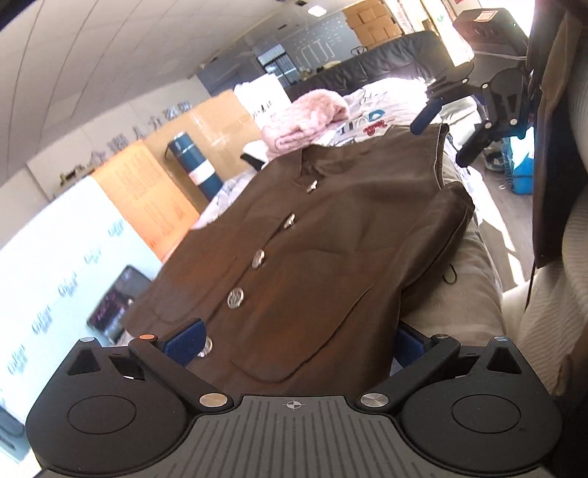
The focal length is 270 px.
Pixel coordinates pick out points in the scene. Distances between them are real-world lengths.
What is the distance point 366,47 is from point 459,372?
4.207 metres

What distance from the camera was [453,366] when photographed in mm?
77

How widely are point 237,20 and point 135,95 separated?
86.58 inches

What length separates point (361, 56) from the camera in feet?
4.826

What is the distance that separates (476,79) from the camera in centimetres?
17.5

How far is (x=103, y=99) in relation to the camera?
2829mm

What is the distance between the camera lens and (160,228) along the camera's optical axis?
609mm

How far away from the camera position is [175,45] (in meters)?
2.892

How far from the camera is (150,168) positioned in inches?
23.48

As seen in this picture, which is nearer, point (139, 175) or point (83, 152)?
point (139, 175)

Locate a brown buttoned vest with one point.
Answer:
(323, 235)

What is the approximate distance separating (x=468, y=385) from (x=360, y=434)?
0.034 meters

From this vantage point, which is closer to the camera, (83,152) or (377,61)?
(377,61)

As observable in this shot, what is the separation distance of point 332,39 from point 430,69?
4344mm

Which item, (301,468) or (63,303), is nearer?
(301,468)

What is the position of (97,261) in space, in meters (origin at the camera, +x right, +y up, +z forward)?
(-0.362, -0.016, 0.409)

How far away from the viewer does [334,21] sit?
3956 mm

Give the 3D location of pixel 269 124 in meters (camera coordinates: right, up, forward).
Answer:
(-0.053, 0.268, 0.525)
